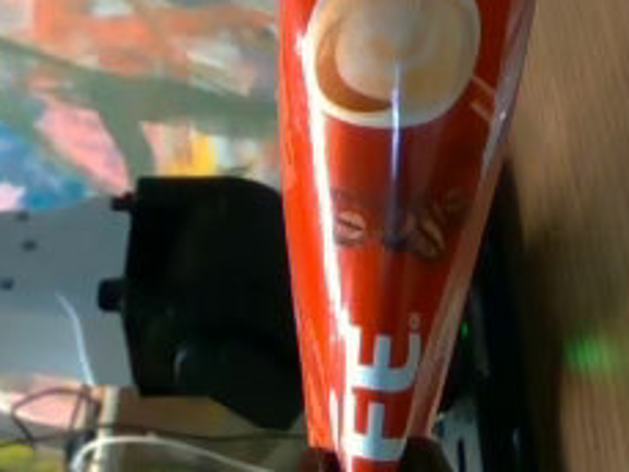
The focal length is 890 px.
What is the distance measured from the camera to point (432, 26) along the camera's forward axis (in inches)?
3.36

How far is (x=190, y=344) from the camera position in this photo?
33.3cm

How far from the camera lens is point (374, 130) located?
86mm

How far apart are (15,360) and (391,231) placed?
0.290 m

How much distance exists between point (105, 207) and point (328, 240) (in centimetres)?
28.3

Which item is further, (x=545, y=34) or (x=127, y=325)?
(x=545, y=34)

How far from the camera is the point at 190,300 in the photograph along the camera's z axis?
336mm

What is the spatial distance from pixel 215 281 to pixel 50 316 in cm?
6.1

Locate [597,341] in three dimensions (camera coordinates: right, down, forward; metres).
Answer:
(0.110, 0.041, 0.344)

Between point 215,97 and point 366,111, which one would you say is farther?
point 215,97

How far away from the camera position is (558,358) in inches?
14.40

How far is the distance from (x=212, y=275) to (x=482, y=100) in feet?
0.863

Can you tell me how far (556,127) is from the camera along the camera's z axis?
404mm

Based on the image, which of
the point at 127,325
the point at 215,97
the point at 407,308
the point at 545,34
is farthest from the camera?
the point at 215,97

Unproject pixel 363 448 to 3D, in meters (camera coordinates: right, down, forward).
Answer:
(0.005, 0.020, 0.086)

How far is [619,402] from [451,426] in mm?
77

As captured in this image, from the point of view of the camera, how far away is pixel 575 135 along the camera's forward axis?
1.272ft

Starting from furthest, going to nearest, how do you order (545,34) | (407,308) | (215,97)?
(215,97) > (545,34) > (407,308)

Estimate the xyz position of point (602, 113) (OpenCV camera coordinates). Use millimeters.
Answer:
(123, -52, 372)

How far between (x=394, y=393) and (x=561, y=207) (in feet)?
1.052

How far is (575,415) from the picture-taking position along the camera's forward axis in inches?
13.69

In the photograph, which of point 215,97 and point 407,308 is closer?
point 407,308

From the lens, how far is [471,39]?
0.281ft
